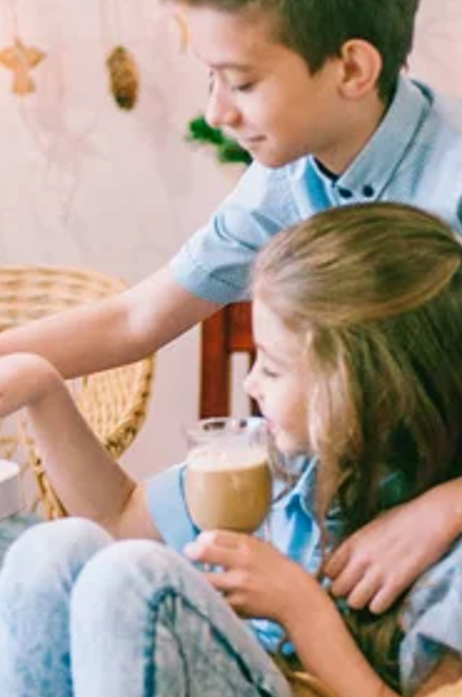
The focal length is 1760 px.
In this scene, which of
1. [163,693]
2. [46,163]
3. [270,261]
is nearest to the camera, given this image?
[163,693]

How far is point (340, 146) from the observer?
1759mm

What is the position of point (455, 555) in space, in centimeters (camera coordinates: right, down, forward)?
(19, 17, 148)

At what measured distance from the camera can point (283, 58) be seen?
66.7 inches

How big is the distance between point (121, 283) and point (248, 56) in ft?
4.00

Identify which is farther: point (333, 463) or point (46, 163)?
point (46, 163)

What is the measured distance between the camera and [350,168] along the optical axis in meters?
1.76

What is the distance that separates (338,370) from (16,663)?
1.24 ft

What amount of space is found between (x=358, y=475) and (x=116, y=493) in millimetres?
354

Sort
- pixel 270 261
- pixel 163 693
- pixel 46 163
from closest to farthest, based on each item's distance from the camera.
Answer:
pixel 163 693, pixel 270 261, pixel 46 163

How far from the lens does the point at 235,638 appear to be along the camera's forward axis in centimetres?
140

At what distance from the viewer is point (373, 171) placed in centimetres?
176

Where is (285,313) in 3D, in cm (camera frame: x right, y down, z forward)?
(5, -3, 158)

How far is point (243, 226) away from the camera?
6.42ft

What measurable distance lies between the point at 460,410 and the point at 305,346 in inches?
5.9

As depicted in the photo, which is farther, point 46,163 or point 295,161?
point 46,163

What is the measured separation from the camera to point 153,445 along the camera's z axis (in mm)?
3500

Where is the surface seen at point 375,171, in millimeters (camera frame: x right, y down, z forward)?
(143, -175, 1760)

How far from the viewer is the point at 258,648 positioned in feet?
4.69

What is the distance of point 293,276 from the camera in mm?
1592

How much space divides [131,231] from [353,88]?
176 centimetres

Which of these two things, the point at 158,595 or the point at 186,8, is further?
the point at 186,8

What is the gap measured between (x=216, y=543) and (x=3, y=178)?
83.0 inches
